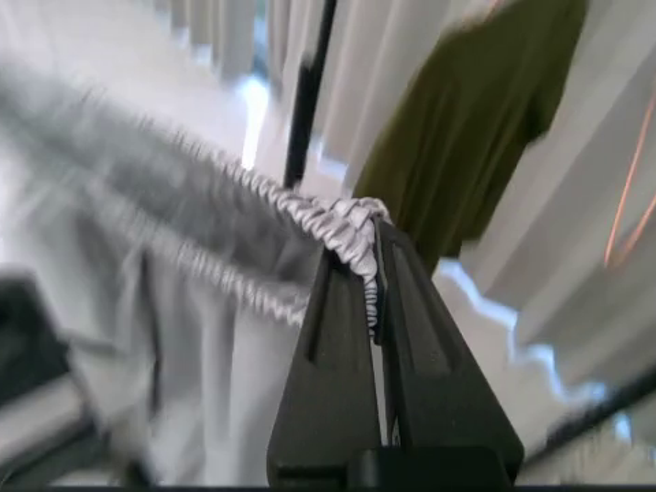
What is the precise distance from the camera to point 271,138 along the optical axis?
188.3 cm

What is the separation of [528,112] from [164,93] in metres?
1.74

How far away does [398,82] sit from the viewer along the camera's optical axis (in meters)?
1.39

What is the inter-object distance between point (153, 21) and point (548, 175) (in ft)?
7.21

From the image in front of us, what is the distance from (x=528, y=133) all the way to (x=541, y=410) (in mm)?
929

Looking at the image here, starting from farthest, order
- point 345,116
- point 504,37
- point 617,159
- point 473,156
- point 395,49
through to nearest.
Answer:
point 345,116, point 395,49, point 617,159, point 473,156, point 504,37

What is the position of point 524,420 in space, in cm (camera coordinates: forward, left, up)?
(121.2, -54.2, -48.1)

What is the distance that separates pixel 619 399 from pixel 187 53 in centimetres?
227.3

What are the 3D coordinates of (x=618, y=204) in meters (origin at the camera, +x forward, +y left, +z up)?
(1.033, -0.685, 0.099)

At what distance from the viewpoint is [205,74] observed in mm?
2112

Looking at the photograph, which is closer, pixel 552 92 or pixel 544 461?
pixel 552 92

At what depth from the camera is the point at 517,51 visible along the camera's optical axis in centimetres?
54.9

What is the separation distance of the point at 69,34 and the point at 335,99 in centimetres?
145.0

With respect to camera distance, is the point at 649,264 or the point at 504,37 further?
the point at 649,264

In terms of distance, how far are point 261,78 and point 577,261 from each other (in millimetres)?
1619

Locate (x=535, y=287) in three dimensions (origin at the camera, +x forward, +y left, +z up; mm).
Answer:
(1308, -615, -123)

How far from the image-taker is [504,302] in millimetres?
1407

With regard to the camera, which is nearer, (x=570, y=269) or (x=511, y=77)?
(x=511, y=77)

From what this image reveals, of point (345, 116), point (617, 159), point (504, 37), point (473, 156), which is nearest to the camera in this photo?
point (504, 37)

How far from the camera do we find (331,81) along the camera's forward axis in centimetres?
163.0

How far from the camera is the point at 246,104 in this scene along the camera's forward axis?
6.606 feet

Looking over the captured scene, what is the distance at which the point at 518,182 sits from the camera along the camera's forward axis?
48.07 inches

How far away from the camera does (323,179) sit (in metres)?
1.76
